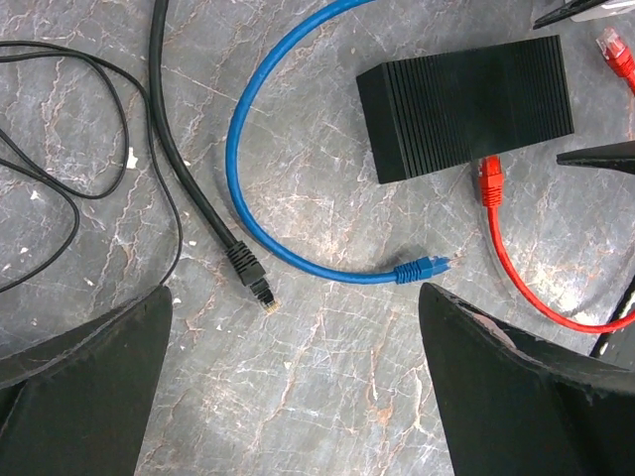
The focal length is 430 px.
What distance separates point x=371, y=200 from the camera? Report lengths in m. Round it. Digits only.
0.27

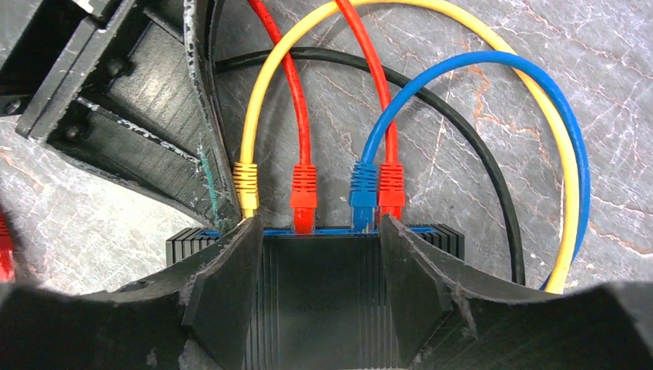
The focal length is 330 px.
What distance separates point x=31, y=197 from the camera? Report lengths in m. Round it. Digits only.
0.18

